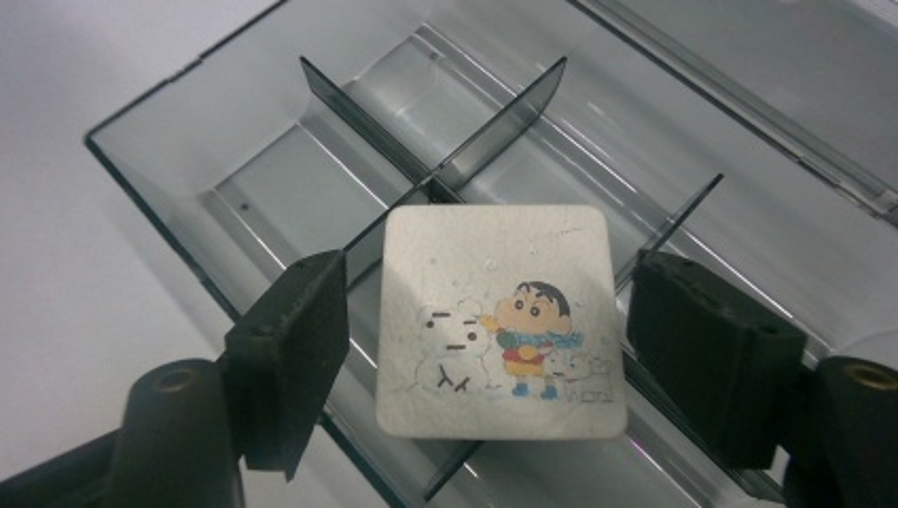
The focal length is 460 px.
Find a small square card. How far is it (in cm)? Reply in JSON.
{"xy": [500, 369], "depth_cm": 10.4}
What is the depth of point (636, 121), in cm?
16.5
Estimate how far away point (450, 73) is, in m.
0.173
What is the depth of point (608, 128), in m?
0.164
